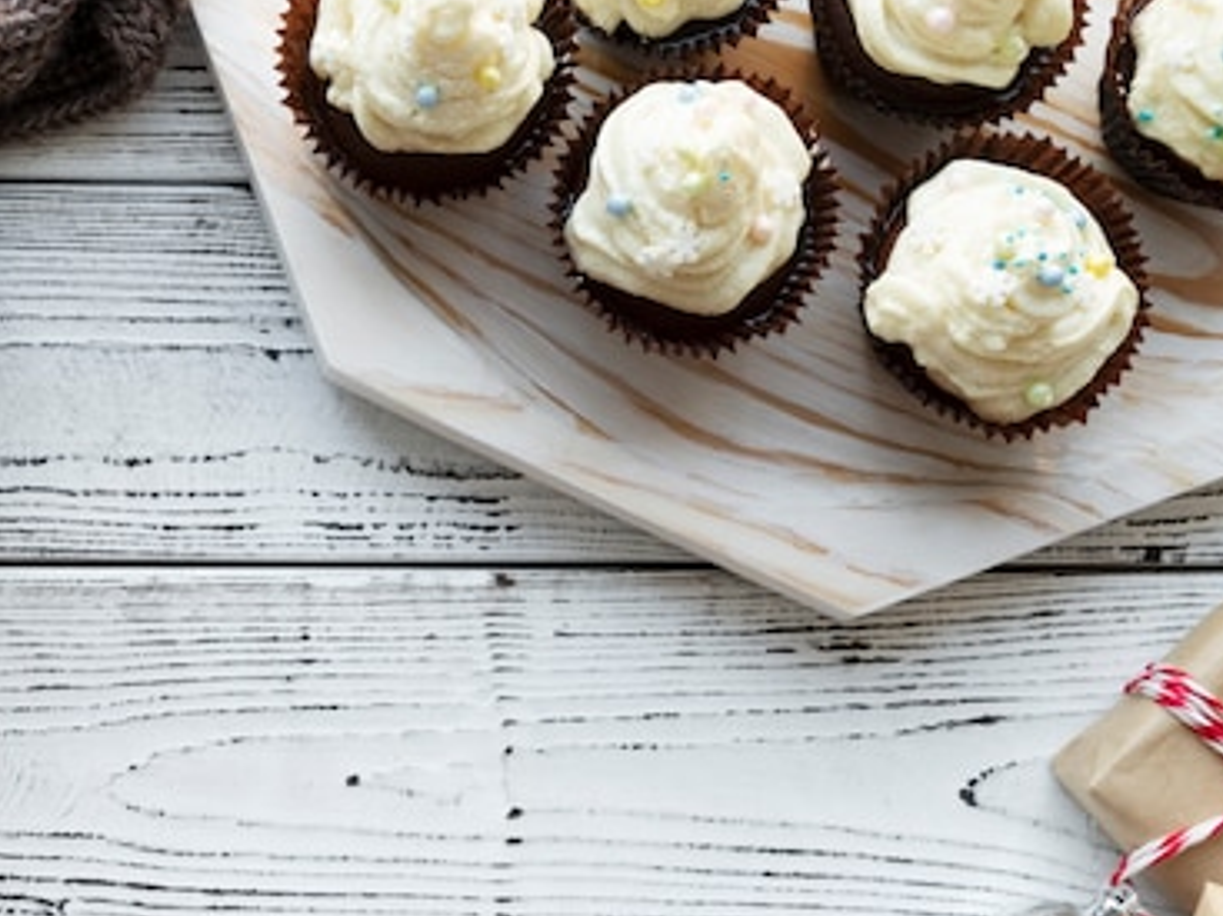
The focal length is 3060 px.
- From the camera, how far is the cupcake at pixel (1004,284) (centimeters)? Just the number.
= 67.1
- Along the viewing direction, how far away is the brown paper cupcake liner at pixel (1078,188) (centimeters)? Just the number.
= 70.7
- What's the depth of the spot at pixel (1074,851) in this frame (centimeters)? Just the number.
= 73.9
